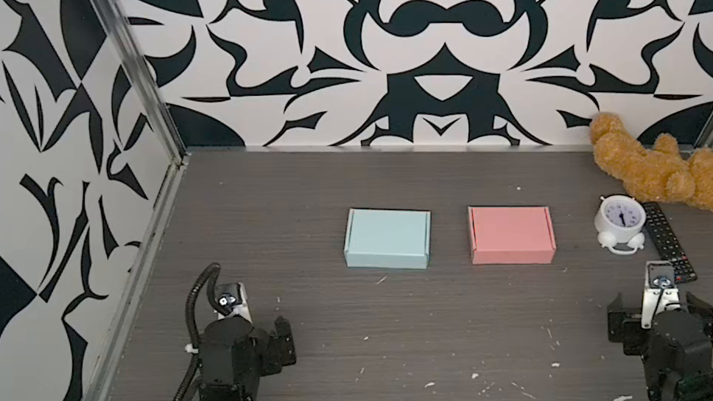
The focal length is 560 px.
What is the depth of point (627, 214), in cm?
109.6
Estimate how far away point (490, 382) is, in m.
0.91
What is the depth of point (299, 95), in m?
1.17
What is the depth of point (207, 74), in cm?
113.4
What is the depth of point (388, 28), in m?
1.07
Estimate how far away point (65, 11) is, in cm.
89.2
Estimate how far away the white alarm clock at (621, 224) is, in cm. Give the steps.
Real span ≈ 12.6 cm
Edges: (621, 193), (621, 255)
Span in pixels = 255 − 193 = 62 px
Distance from the camera = focal length × real span ÷ span in pixels = 560 × 12.6 ÷ 62 = 113.8 cm
